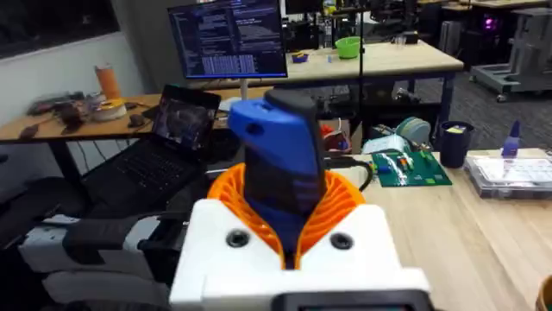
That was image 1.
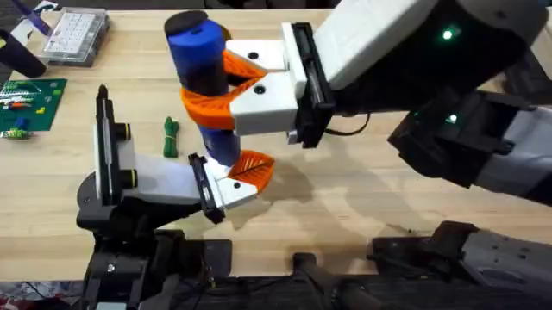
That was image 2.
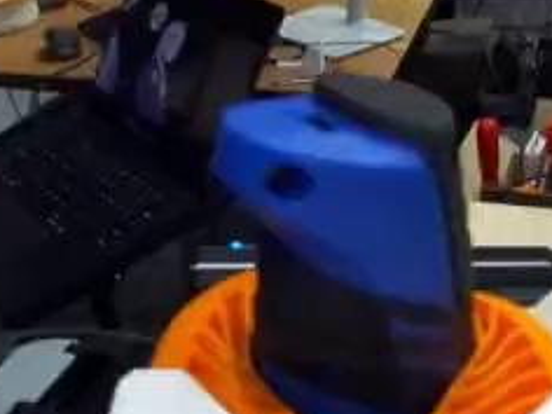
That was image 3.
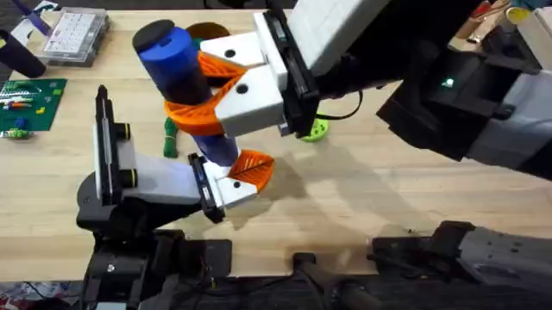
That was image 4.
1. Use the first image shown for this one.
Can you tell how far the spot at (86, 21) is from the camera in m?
2.84
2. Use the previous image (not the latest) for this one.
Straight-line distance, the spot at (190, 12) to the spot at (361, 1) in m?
0.72
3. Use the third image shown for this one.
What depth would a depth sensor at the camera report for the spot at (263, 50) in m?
0.93
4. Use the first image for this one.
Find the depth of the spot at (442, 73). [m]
2.09
